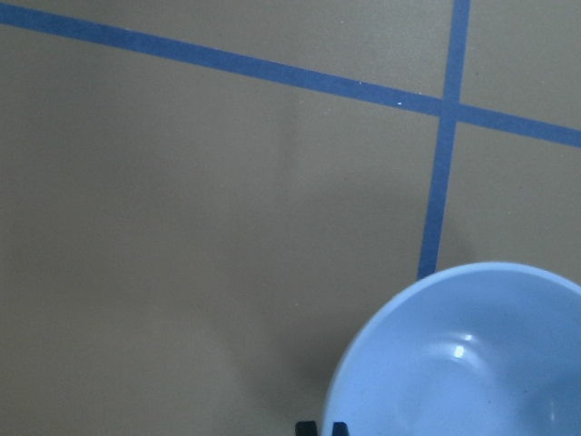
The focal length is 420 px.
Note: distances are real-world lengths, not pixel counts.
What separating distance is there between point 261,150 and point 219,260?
0.197 ft

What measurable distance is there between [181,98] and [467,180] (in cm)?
15.8

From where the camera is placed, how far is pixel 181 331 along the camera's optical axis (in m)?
0.208

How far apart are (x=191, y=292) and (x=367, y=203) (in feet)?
0.333

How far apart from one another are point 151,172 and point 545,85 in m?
0.223

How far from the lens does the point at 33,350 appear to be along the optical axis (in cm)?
19.7

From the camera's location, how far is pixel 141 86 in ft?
0.682

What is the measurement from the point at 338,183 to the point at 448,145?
6.6 centimetres

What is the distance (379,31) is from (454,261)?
0.131 meters

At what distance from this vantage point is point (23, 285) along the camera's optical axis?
197mm

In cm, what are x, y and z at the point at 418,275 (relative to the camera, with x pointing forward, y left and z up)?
(22.7, -6.9, -3.0)

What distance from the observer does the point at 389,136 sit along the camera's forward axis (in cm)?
22.6

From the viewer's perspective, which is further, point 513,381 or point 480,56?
point 480,56

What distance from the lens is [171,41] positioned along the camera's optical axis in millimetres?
211

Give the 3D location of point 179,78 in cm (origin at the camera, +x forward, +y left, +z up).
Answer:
(21.1, 5.6, 7.1)

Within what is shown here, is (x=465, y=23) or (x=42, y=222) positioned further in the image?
(x=465, y=23)

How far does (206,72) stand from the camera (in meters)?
0.213

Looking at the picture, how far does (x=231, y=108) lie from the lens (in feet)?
0.703

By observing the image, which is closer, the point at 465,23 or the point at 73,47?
the point at 73,47

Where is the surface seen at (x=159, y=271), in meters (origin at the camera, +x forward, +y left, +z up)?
(0.207, 0.064, -0.025)

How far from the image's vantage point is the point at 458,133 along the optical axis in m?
0.232
